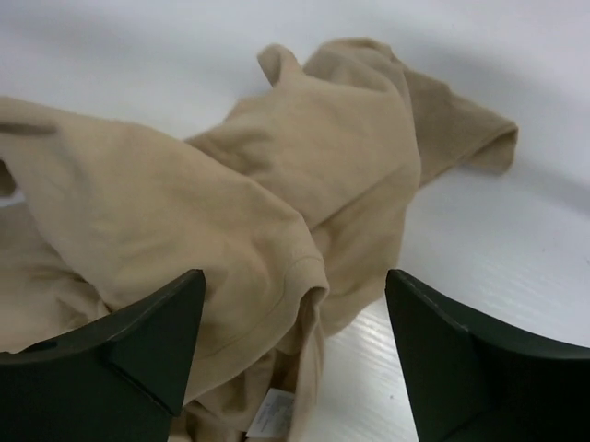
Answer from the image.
**What's the depth to the white label at (267,415)? No need to be exact.**
21 cm

**Out of point (447,349) and point (293,69), which is closer in?**
point (447,349)

**How far is the t-shirt at (304,166) from me, looking through this camera? No need to be exact.**
19 cm

**Roughly how far is the white label at (267,415) from the t-shirt at (304,166) in the actual scene? No need to be exact.**
14 cm

**the depth at point (372,134)? No need to be exact.**
20 cm

**Given point (484,357) and point (253,148), return the one farther from the camera.**
point (253,148)

